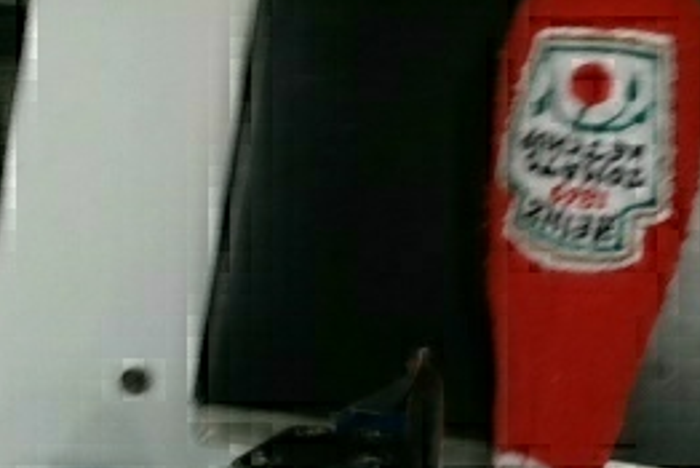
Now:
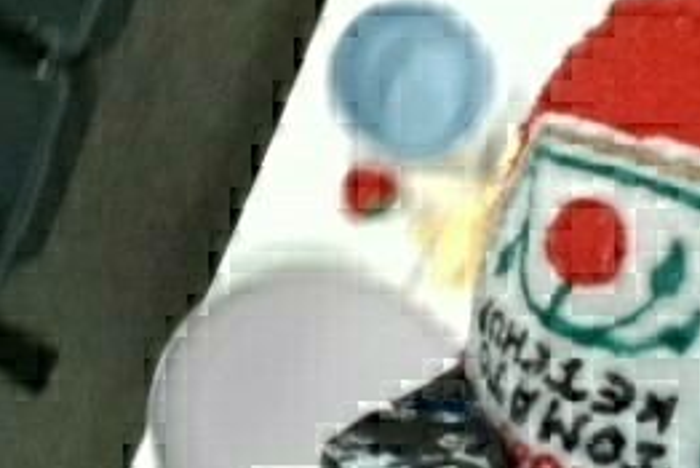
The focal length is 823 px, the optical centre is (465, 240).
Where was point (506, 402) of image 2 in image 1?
moved
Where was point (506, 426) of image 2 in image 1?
moved
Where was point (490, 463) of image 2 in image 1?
on the gripper
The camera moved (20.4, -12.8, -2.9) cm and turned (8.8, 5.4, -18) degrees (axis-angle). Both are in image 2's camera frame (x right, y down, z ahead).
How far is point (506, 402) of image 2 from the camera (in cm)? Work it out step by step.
Match in image 1: it moved, so can't triangulate
Depth by eye ≈ 12.4 cm
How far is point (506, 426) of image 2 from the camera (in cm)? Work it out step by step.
Match in image 1: it moved, so can't triangulate
Depth by eye ≈ 12.5 cm
